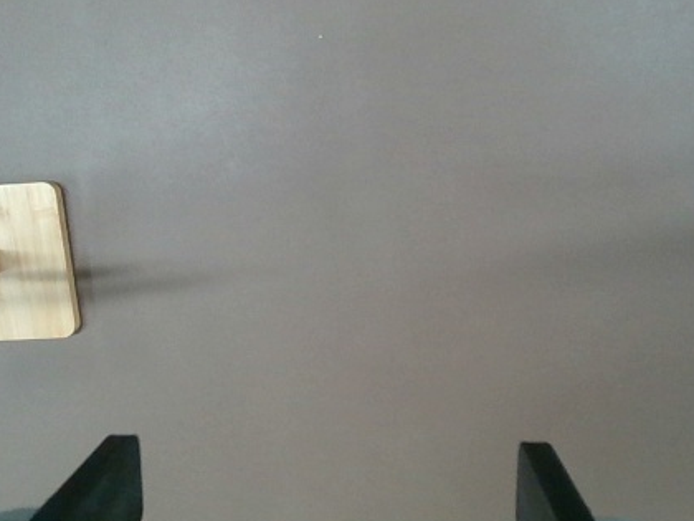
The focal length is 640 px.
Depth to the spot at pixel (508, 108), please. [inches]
23.8

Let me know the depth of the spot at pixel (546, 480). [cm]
12.9

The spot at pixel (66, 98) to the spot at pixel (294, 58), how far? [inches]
9.0

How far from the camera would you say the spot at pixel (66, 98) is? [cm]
62.9

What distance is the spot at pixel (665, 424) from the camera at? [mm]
660

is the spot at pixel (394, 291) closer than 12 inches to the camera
No

